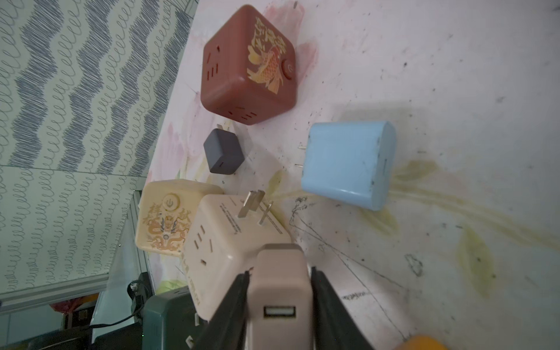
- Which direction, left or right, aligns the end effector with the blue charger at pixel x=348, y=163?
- right
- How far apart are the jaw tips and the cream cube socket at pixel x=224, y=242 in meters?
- roughly 0.040 m
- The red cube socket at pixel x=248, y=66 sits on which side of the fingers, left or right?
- left
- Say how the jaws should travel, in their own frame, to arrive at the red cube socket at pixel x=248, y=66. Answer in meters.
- left: 0.020 m, up: 0.088 m, forward: 0.078 m
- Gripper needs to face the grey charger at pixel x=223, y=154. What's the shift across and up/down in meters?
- left: 0.053 m, up: 0.018 m
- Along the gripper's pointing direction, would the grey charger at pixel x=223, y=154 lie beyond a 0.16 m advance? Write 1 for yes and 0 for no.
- 0
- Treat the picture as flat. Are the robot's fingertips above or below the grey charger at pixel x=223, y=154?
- below
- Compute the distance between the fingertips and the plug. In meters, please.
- roughly 0.017 m
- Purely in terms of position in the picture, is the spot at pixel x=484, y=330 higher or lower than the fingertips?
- lower
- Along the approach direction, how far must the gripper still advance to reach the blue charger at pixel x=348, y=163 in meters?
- roughly 0.029 m
